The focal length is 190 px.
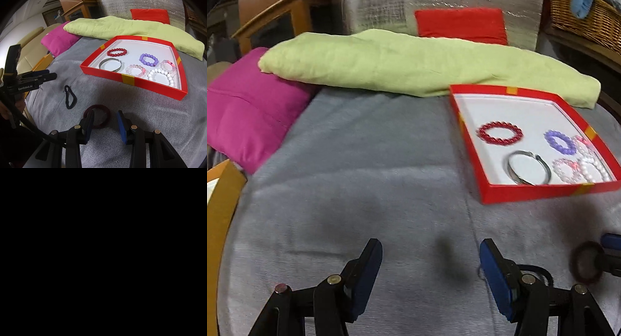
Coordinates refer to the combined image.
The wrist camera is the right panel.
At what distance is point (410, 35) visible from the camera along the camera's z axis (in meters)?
0.771

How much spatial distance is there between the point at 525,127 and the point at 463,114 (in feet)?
0.360

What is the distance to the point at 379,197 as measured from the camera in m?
0.209

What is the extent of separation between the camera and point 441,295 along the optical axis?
0.131 m

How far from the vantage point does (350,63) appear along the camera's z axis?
323mm

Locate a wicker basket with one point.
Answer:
(595, 17)

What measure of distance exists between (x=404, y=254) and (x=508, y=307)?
0.116m

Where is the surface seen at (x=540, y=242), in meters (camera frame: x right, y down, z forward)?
(0.126, 0.072, 0.150)

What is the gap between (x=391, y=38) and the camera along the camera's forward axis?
467 mm

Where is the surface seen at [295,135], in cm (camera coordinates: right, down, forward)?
(-23.3, -7.0, 32.2)

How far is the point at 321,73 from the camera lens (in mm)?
325

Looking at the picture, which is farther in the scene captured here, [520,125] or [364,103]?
[364,103]

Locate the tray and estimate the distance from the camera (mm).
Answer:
[523, 194], 176 mm

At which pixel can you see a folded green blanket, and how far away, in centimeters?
[414,63], 34.2 centimeters

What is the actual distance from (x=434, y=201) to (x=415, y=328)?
0.128 m

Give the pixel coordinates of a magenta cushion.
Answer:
(243, 116)

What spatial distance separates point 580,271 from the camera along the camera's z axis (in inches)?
4.60

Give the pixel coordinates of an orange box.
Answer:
(215,229)

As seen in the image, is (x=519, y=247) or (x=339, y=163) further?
(x=339, y=163)

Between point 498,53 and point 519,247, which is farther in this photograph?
point 498,53

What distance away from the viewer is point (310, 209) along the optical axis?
0.204 meters

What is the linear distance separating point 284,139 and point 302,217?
0.733 feet
